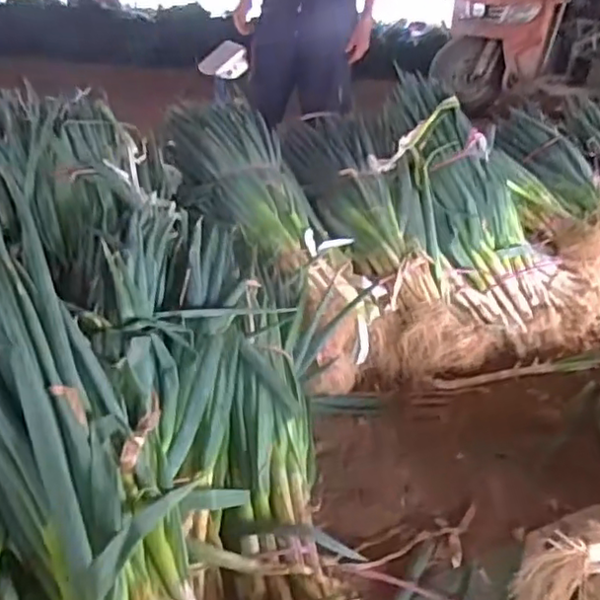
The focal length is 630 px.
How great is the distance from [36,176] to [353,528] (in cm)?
98.9

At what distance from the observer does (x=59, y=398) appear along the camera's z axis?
2.712 ft

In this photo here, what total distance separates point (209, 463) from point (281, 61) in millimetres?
1726

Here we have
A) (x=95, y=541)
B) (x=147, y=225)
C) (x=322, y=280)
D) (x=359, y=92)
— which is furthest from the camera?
(x=359, y=92)

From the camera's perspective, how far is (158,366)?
1038 millimetres

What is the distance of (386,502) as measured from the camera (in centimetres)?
116.5

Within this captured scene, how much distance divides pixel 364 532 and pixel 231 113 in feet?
4.01

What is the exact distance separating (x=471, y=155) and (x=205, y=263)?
0.91m

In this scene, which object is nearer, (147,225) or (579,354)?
(147,225)

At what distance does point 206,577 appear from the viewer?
894mm

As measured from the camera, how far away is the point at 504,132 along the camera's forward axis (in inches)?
93.07

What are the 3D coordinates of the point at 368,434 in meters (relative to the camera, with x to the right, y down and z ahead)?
(0.147, 0.288, 1.343)

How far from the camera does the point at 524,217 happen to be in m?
2.02

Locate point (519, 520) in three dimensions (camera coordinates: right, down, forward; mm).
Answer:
(404, 406, 1156)

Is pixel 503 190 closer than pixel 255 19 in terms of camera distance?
Yes

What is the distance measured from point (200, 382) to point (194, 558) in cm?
28.3

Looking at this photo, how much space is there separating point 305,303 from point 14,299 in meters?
0.65

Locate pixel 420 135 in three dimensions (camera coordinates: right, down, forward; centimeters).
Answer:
(35.6, -48.3, 184.8)

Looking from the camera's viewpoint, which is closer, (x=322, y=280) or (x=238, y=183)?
(x=322, y=280)

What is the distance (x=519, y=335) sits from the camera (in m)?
1.70

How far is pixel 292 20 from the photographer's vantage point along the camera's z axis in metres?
2.24

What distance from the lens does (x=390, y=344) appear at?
1.51 metres

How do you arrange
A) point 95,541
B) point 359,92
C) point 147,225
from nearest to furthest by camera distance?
point 95,541 < point 147,225 < point 359,92
